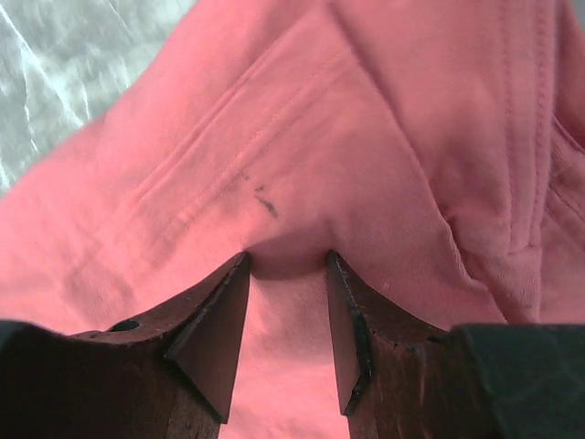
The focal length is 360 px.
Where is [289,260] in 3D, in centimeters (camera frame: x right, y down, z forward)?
(-0.5, 1.8, 15.5)

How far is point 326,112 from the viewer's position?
131 mm

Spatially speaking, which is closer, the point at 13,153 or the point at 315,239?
the point at 315,239

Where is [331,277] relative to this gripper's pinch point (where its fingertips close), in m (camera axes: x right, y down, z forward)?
(0.017, 0.003, -0.020)

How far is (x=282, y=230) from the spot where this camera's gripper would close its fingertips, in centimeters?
1.3

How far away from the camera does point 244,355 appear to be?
0.580 feet

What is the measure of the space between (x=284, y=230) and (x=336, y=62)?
2.64 inches

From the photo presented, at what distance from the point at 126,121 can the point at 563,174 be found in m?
0.171

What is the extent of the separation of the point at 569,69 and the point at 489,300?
8.6 cm

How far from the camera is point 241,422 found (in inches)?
7.60

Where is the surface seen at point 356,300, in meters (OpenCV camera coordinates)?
(0.015, 0.022, 0.094)

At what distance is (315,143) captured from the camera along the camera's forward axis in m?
0.136

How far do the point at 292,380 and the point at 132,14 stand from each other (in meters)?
0.175

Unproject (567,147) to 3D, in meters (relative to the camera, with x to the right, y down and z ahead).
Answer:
(0.091, -0.024, 0.120)

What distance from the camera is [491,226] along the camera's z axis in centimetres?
13.2

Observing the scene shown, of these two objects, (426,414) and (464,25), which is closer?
(426,414)

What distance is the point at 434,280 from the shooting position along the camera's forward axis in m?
0.145

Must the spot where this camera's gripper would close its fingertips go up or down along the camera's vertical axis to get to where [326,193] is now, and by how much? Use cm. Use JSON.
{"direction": "up", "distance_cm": 2.8}

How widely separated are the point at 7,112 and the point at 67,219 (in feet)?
0.185

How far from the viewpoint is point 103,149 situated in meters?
0.161

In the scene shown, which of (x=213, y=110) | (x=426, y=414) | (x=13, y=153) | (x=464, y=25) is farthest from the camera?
(x=13, y=153)

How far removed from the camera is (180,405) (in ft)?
0.228

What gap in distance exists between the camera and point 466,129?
124 millimetres

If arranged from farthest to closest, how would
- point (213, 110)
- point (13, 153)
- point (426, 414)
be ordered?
point (13, 153)
point (213, 110)
point (426, 414)

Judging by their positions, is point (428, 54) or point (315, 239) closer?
point (428, 54)

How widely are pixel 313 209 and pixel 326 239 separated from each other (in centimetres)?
1.3

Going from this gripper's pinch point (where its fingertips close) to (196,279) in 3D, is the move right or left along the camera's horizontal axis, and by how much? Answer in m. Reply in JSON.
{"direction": "left", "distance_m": 0.044}
